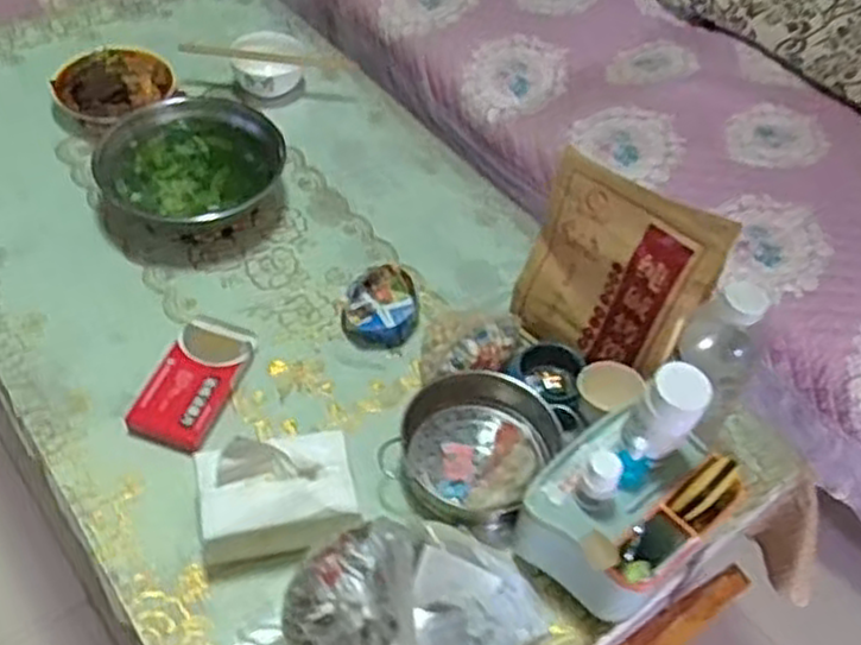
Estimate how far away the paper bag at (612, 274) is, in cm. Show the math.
Edge pixels: (549, 191), (723, 271)
Actual size ≈ 20.7 cm
Size in the image = √((723 − 549)² + (271 − 191)²) = 192 px
Focal length ≈ 870 px
Distance from the camera = focal length × actual size ÷ size in the image = 870 × 20.7 ÷ 192 = 93.8 cm
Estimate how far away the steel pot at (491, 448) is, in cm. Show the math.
Edge pixels: (398, 443), (563, 443)
Actual size ≈ 17.6 cm
Size in the image = 563 − 398 = 165 px
Distance from the camera = focal length × actual size ÷ size in the image = 870 × 17.6 ÷ 165 = 92.8 cm
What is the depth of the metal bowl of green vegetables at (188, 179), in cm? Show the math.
Edge pixels: (90, 162), (287, 162)
Actual size ≈ 26.1 cm
Size in the image = 287 − 90 = 197 px
Distance from the camera = focal length × actual size ÷ size in the image = 870 × 26.1 ÷ 197 = 115.3 cm
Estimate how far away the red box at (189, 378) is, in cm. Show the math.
Edge pixels: (228, 325), (154, 443)
Actual size ≈ 15.7 cm
Size in the image = √((228 − 154)² + (443 − 325)²) = 139 px
Distance from the camera = focal length × actual size ÷ size in the image = 870 × 15.7 ÷ 139 = 98.3 cm
